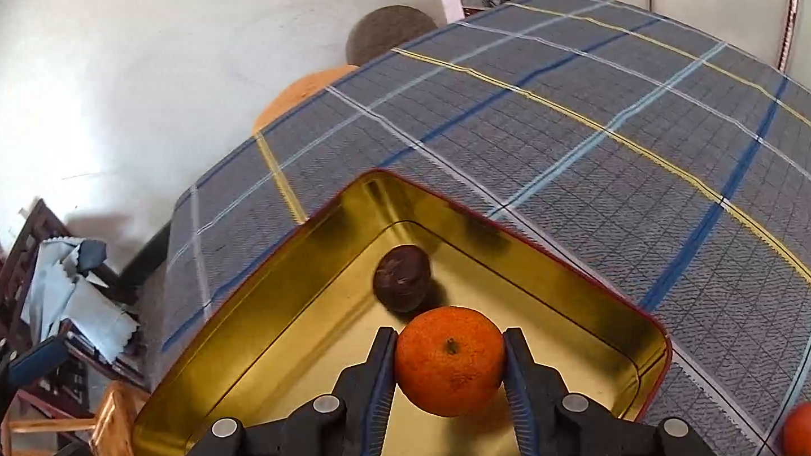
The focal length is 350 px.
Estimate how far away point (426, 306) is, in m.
0.186
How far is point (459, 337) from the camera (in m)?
0.105
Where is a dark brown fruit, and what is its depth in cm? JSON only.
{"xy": [402, 277], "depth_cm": 16.9}
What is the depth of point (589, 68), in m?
0.297
